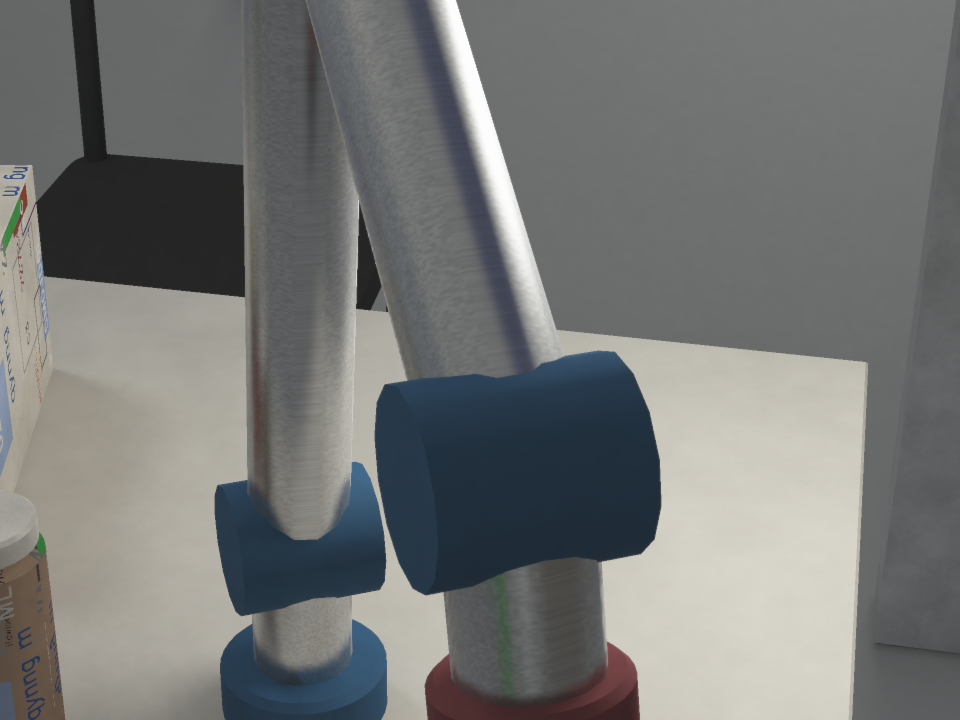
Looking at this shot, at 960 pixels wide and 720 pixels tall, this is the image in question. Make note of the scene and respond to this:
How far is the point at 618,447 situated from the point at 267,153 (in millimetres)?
295

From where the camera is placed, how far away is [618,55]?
4.086 metres

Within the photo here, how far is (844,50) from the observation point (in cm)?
413.2

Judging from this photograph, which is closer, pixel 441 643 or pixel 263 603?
pixel 263 603

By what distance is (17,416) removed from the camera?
1238 millimetres

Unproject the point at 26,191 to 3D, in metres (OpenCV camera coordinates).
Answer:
(-0.294, -0.109, 1.271)

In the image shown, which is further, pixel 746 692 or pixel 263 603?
pixel 746 692

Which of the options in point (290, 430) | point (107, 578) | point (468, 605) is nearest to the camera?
point (468, 605)

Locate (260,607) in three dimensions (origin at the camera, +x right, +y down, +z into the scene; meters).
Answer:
(-0.109, 0.123, 0.973)

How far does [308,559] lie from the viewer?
0.964m

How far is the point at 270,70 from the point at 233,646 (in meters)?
0.357

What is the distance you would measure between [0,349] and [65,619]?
0.179 metres

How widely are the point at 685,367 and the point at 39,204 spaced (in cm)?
115.5

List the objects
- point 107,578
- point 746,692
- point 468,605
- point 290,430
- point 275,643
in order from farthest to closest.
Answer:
point 107,578 > point 746,692 > point 275,643 > point 290,430 > point 468,605

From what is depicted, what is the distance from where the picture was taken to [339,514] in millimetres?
966

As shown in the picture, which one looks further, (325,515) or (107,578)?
(107,578)

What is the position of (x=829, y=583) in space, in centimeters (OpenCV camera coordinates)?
(20.6, 13.2, 115.4)

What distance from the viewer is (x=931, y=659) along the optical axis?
2.317m

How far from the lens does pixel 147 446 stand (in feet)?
4.189

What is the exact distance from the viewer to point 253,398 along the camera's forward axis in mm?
922

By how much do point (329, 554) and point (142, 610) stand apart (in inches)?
7.90

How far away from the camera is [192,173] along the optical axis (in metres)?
2.391

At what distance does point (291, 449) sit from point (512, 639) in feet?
1.100
